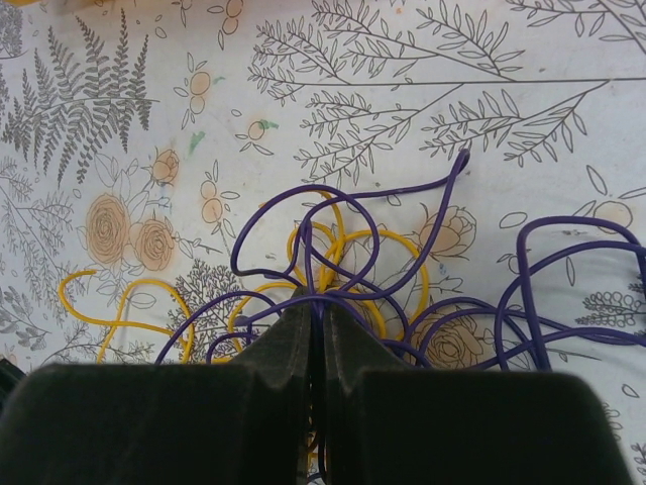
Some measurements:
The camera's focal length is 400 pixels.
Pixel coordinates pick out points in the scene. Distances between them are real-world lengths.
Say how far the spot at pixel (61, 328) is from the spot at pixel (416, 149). Roughly 23.7 centimeters
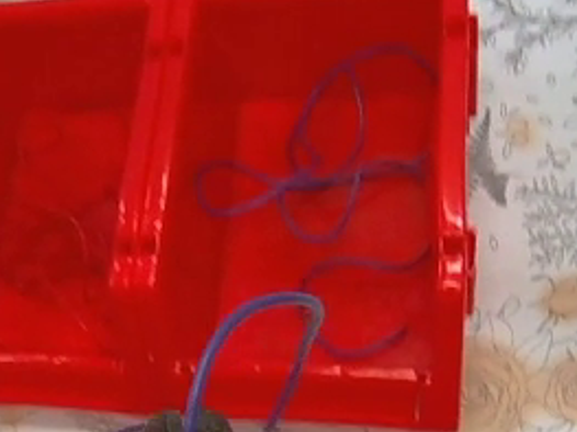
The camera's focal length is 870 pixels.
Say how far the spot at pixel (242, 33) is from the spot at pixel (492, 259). Roughly 14.6 centimeters
